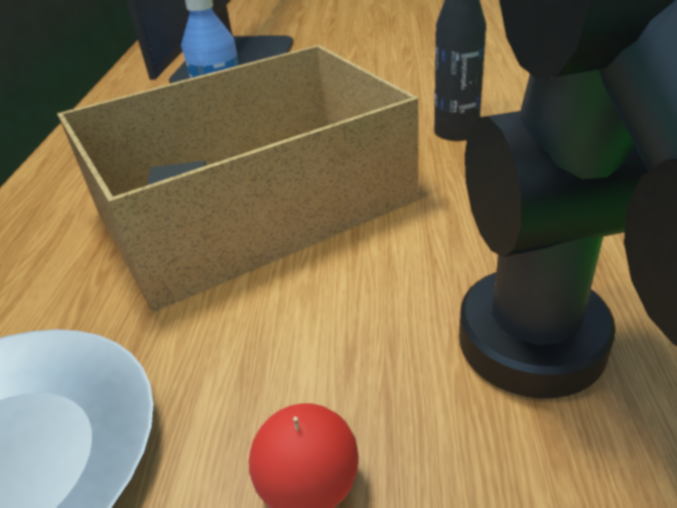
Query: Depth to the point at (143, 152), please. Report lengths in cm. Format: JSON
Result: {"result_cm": 67.2}
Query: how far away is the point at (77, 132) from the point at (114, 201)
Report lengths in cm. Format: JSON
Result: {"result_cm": 19.7}
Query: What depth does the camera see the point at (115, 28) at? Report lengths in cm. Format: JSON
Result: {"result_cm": 133.5}
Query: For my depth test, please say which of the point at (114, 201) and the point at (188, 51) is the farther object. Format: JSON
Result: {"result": "point at (188, 51)"}
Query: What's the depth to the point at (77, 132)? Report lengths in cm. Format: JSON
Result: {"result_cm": 62.5}
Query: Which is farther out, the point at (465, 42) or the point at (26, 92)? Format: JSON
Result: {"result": "point at (26, 92)"}
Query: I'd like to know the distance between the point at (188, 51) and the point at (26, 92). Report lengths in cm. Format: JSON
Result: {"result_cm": 43.7}
